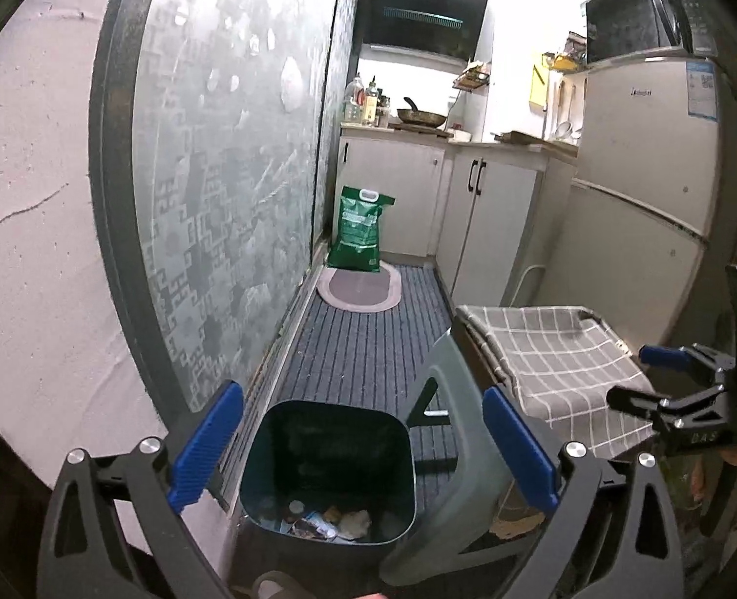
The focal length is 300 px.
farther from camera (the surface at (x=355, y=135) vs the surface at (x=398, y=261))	the surface at (x=398, y=261)
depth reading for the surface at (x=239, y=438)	21.1in
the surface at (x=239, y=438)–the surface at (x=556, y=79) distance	79.7in
